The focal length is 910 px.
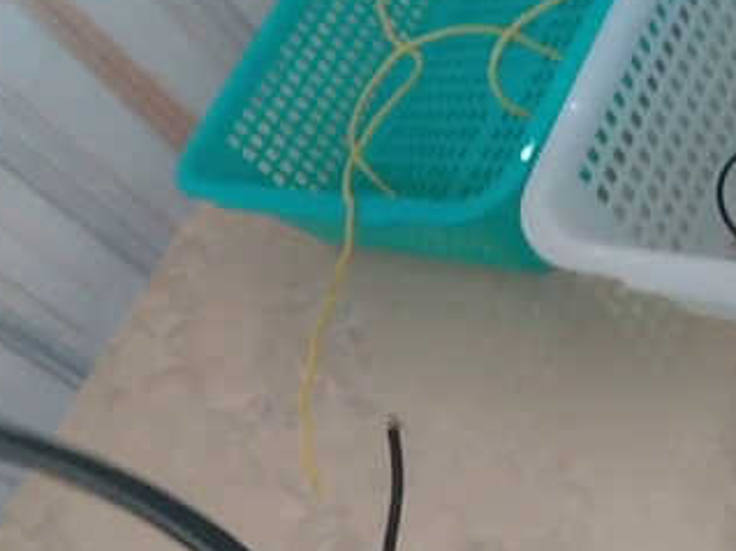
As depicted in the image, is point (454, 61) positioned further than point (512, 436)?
Yes

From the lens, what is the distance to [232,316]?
0.646 metres

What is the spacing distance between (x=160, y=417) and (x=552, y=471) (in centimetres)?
30.2

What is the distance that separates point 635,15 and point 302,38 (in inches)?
10.36

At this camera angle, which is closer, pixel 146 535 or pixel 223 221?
pixel 146 535

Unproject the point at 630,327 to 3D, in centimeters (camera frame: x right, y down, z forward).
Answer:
(13.1, 2.7, 45.9)

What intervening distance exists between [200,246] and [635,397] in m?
0.391

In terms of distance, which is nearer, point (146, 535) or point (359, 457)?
point (359, 457)

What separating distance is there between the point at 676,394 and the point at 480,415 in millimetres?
103

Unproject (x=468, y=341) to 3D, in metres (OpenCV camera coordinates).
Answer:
(0.056, 0.038, 0.513)

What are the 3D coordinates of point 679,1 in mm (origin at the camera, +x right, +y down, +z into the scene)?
(147, -129, 446)

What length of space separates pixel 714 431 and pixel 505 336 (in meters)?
0.129

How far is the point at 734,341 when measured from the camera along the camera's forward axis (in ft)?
1.390

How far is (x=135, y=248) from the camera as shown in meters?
0.796

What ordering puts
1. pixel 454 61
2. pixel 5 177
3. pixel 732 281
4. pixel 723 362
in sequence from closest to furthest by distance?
1. pixel 732 281
2. pixel 723 362
3. pixel 454 61
4. pixel 5 177

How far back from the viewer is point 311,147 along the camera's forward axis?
0.636 metres

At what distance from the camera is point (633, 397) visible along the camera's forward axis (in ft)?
1.431

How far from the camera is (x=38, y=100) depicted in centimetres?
71.9

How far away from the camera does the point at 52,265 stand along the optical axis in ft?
2.444

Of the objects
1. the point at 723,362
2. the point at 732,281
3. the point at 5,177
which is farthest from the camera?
the point at 5,177

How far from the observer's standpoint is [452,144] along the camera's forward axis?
606 mm

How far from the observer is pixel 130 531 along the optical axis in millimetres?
582

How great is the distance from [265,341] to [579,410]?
0.240 m
